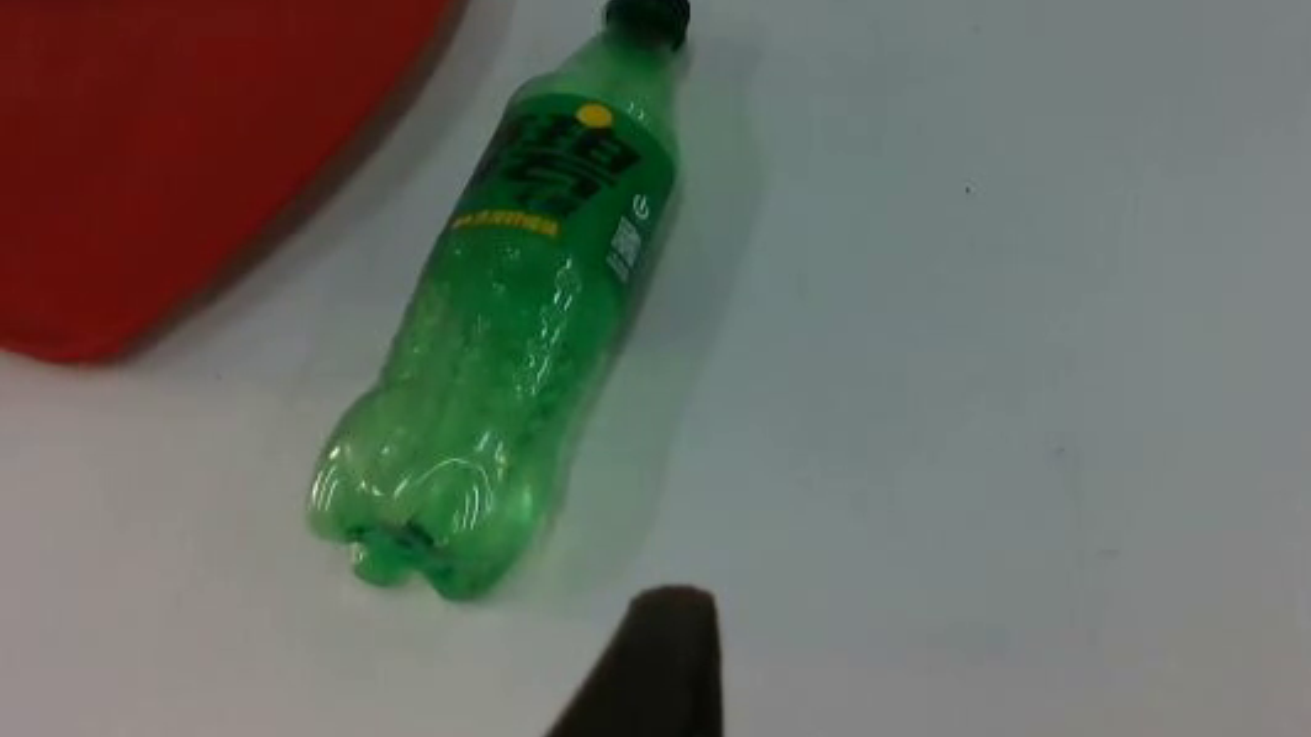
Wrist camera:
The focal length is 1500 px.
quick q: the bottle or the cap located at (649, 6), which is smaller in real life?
The cap
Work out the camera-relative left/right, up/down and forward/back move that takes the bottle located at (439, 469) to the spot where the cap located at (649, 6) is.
0.04 meters to the right, then 0.15 meters up, then 0.14 meters forward
